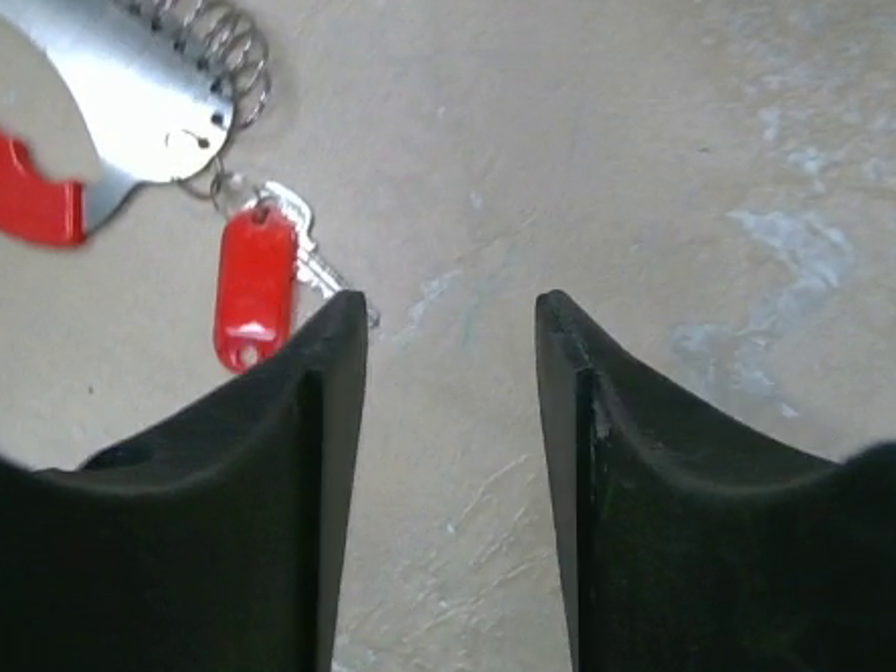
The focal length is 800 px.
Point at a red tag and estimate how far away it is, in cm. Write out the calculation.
Position in the image: (261, 241)
Opposite edges: (219, 285), (294, 292)
Size in the image = √((294 - 219)² + (292 - 285)²) = 75 px
True size ≈ 2.2 cm
Depth = focal length · true size / size in the image = 800 · 2.2 / 75 = 23.5 cm
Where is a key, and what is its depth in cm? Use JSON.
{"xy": [314, 272], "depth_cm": 23.0}
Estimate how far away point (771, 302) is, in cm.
21.1
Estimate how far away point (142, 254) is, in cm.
23.8
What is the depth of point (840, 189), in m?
0.21
